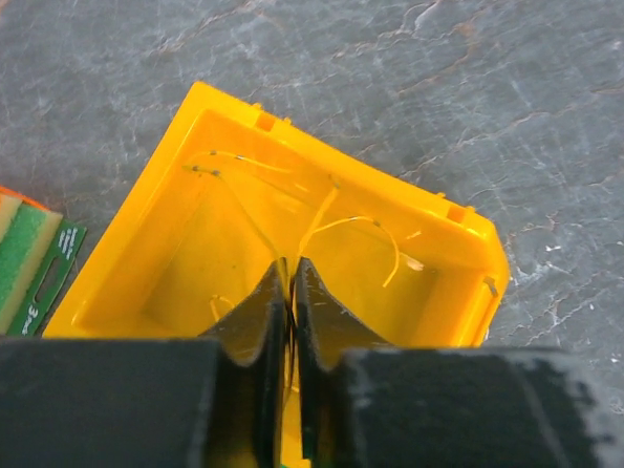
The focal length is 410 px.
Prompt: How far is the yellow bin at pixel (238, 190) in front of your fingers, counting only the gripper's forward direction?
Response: 8.5 centimeters

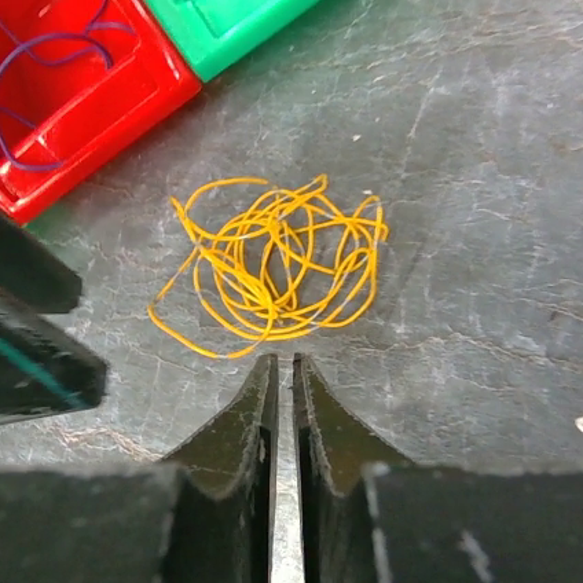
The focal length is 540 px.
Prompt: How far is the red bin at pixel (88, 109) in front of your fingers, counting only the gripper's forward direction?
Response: 13.3 centimeters

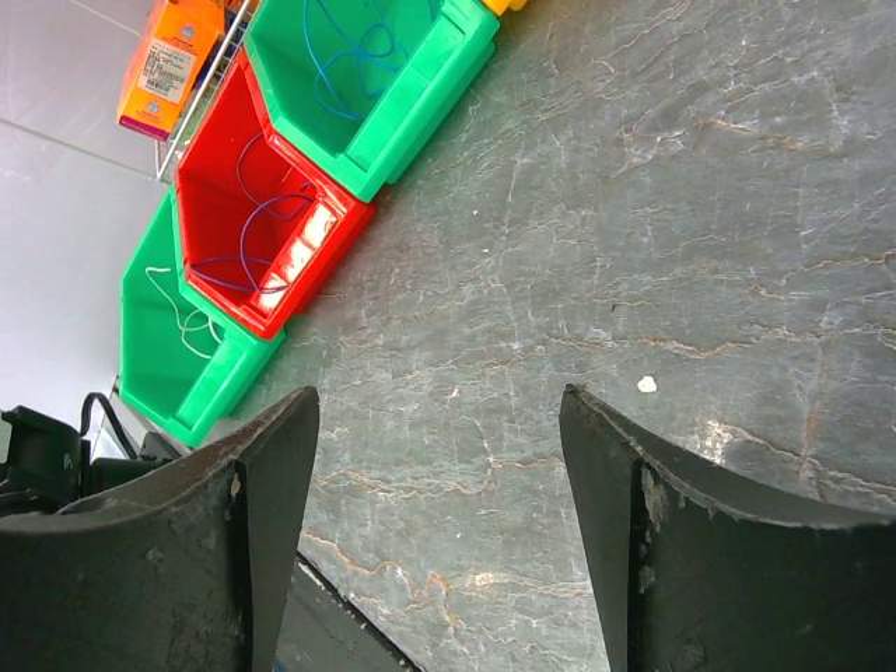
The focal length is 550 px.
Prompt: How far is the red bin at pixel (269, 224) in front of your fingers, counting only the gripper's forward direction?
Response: 28.4 centimeters

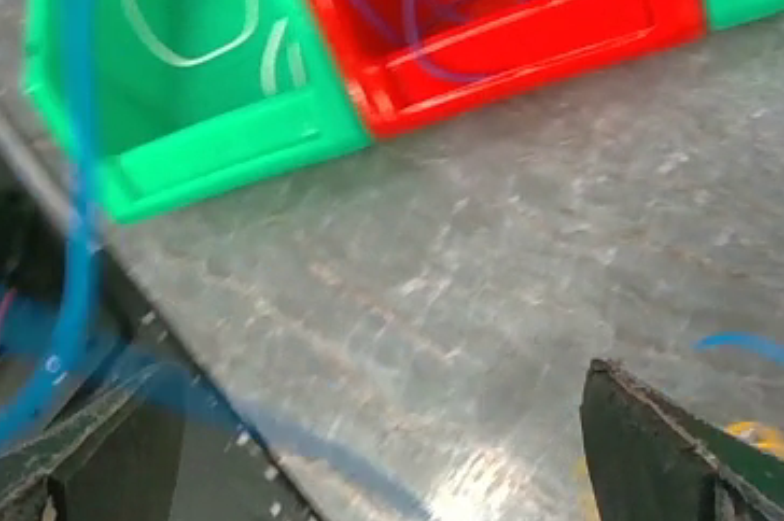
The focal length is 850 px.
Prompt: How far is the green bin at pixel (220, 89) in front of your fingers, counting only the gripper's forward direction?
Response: 22.8 centimeters

